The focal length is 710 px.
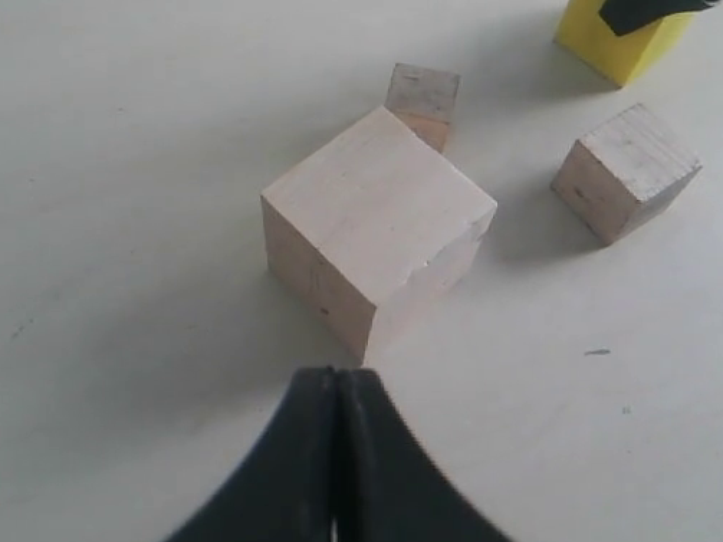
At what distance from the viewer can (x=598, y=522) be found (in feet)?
1.141

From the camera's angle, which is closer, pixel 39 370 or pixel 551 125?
pixel 39 370

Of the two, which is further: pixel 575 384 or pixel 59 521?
pixel 575 384

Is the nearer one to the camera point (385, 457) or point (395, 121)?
point (385, 457)

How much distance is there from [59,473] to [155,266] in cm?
11.4

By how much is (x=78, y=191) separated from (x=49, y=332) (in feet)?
0.287

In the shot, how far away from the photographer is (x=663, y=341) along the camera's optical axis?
39.2 cm

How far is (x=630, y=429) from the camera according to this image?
36.9cm

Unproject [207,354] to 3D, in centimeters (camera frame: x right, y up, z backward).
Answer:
(-8.0, -4.3, -36.9)

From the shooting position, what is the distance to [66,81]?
0.444 m

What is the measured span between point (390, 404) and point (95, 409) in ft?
0.950

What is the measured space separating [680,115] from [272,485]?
457 mm

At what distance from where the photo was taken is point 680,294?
0.406m

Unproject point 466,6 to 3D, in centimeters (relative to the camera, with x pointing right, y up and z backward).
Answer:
(7.4, 18.7, -49.7)

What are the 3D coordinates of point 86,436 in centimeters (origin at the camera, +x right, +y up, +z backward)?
(-13.4, -8.0, -34.7)

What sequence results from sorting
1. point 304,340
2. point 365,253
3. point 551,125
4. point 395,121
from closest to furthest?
point 365,253
point 395,121
point 304,340
point 551,125

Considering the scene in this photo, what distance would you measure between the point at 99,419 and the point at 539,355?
0.227m

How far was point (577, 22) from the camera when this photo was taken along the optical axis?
46.1 cm

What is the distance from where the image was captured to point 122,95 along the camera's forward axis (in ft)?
1.448

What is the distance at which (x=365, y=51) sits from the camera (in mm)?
473

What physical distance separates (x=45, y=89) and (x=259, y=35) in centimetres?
14.3

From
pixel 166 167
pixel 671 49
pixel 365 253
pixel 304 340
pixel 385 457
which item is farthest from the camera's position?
pixel 671 49

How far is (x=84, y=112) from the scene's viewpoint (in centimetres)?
43.3
